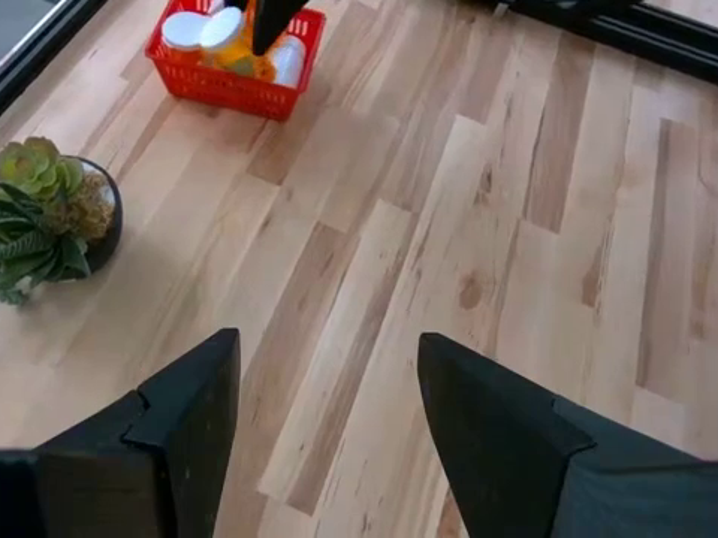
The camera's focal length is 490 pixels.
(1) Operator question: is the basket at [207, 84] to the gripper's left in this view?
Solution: Yes
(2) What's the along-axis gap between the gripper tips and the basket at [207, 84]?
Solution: 40.1 cm in the pointing direction.
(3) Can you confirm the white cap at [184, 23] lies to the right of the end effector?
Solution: No
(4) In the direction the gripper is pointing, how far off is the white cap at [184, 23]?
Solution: About 39.2 cm.
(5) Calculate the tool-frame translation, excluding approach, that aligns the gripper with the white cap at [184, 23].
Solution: Shift 10.9 cm to the left and 12.0 cm up.
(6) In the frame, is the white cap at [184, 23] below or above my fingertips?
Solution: The white cap at [184, 23] appears above the fingertips in the frame.
